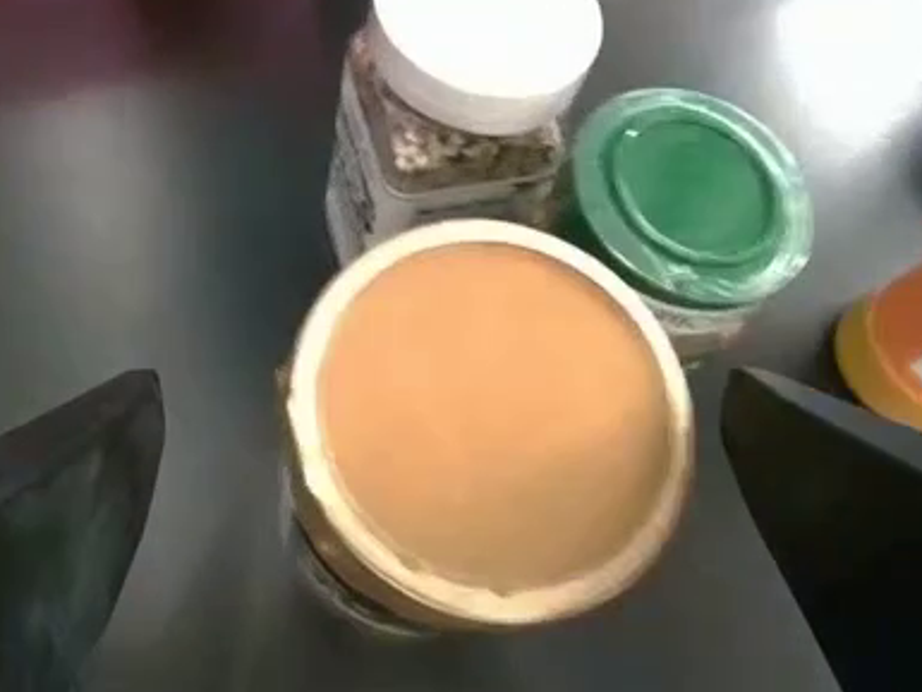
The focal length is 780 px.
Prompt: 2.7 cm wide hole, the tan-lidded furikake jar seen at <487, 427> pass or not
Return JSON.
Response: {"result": false}

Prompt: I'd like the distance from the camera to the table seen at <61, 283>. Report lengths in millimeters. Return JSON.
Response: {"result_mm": 227}

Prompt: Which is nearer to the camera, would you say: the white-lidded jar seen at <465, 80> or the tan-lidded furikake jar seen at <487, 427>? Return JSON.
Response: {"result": "tan-lidded furikake jar"}

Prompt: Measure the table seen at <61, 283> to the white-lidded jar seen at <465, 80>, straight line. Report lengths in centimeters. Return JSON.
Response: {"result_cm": 14}

